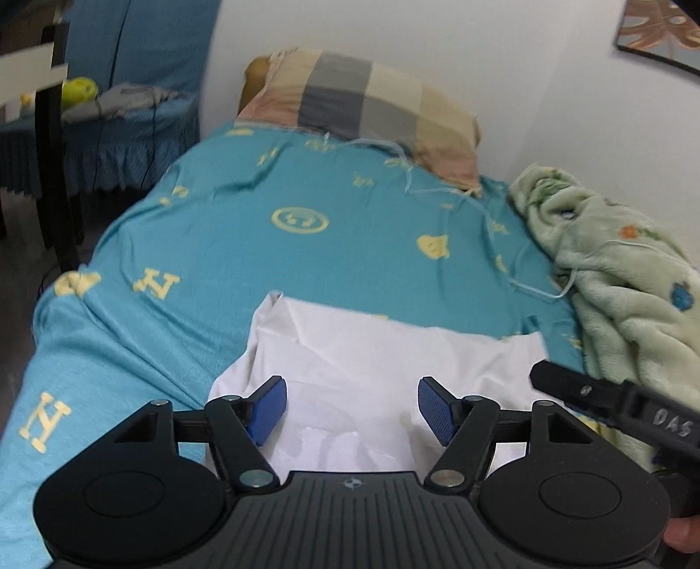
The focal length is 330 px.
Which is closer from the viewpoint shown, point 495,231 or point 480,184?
point 495,231

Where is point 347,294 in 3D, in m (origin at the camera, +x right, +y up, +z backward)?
(-0.006, 0.010, -0.331)

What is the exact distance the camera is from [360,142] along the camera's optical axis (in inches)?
29.79

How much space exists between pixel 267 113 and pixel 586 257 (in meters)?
0.81

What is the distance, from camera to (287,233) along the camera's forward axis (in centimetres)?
38.3

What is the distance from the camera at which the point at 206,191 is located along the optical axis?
1.260ft

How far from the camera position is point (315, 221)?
421mm

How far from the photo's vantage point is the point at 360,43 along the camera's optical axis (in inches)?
33.43

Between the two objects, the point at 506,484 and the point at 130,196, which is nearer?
the point at 506,484

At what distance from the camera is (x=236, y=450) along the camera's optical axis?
6.9cm

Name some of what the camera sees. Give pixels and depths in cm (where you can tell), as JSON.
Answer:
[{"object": "pale green fleece blanket", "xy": [613, 263], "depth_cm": 40.6}, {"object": "checked pillow", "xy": [363, 105], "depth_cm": 78.1}, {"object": "teal bed sheet", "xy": [306, 245], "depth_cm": 37.5}, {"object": "thin white cord", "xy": [488, 221]}, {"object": "white garment", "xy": [372, 359]}, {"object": "blue chair", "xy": [110, 118], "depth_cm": 54.1}]

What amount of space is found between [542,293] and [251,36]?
1.16 m

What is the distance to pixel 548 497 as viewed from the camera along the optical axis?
0.154 feet

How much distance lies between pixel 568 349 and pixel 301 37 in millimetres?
1159

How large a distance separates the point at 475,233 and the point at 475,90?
807 mm

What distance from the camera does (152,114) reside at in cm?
60.4

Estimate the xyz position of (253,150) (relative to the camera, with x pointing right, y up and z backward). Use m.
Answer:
(-0.187, 0.289, -0.545)

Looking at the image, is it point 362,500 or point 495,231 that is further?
point 495,231
